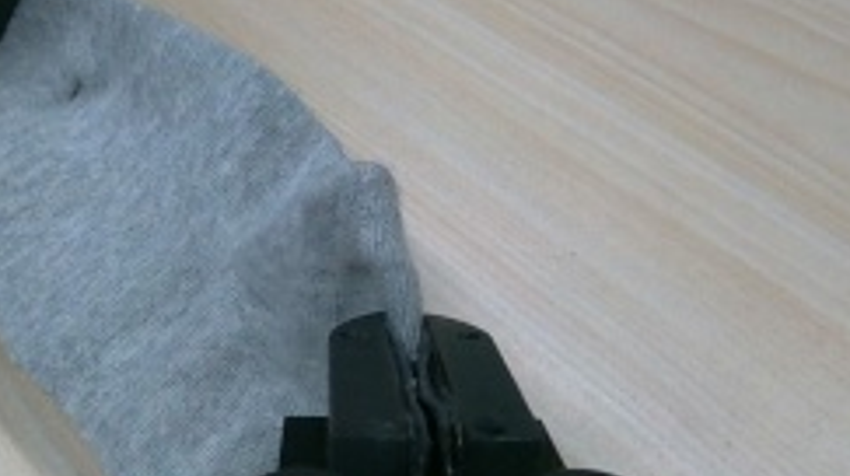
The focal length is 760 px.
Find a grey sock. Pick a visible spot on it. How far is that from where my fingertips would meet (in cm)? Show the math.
Where the fingertips would meet: pixel (398, 372), depth ≈ 11.2 cm
Grey sock: pixel (162, 232), depth ≈ 16.4 cm
Forward = object depth - fingertip depth = 16.4 - 11.2 = 5.2 cm
Right of the fingertips ≈ -4.7 cm
Down from the fingertips ≈ -2.7 cm
Total distance = √(forward² + right² + down²) = √(5.2² + (-4.7)² + (-2.7)²) = 7.5 cm
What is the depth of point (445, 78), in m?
0.21
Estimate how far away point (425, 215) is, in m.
0.19
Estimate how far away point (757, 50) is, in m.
0.21
